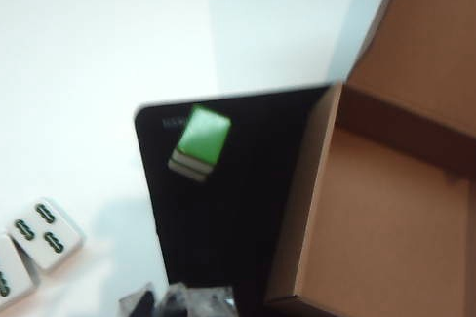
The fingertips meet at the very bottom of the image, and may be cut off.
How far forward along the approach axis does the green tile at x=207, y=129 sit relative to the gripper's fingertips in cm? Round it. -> 24 centimetres
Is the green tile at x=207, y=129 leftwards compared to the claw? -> no
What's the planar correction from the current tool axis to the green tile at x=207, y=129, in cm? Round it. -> right by 1 centimetre, down by 9 centimetres
